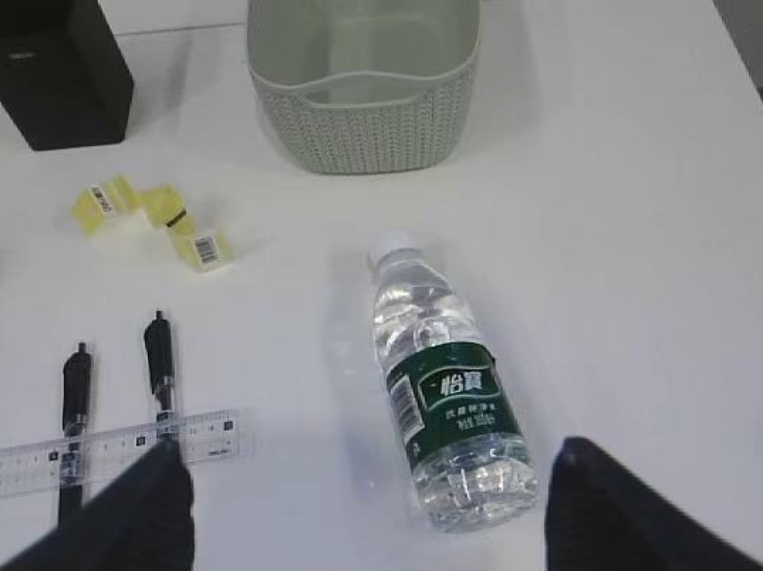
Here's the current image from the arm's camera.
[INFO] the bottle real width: 6 cm
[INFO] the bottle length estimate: 18 cm
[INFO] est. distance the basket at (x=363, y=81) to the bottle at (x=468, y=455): 23 cm
